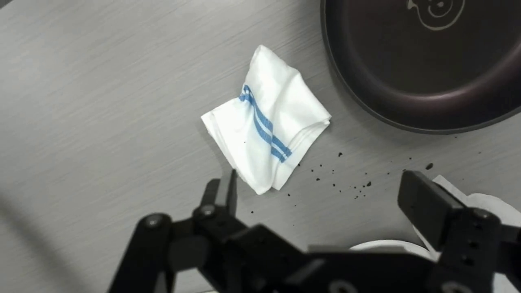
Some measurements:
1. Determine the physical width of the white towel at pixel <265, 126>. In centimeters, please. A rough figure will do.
about 16 centimeters
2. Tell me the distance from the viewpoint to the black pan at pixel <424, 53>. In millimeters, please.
about 390 millimeters
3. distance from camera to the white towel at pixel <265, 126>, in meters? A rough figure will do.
about 0.41 meters
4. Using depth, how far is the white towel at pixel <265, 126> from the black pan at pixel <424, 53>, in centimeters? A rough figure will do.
about 23 centimeters
